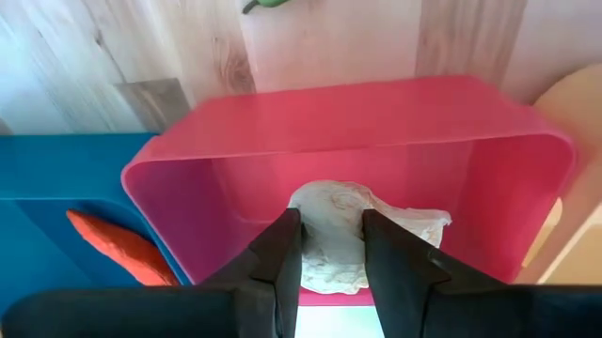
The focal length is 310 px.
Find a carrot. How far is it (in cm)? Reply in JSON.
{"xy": [118, 249], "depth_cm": 25.0}
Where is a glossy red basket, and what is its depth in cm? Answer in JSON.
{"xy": [377, 122], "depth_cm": 12.6}
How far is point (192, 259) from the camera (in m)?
0.19
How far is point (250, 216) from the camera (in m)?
0.24
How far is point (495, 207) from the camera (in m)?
0.17
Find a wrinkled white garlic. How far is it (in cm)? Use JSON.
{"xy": [350, 230], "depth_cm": 10.4}
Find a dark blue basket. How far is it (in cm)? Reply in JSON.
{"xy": [39, 178], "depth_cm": 16.1}
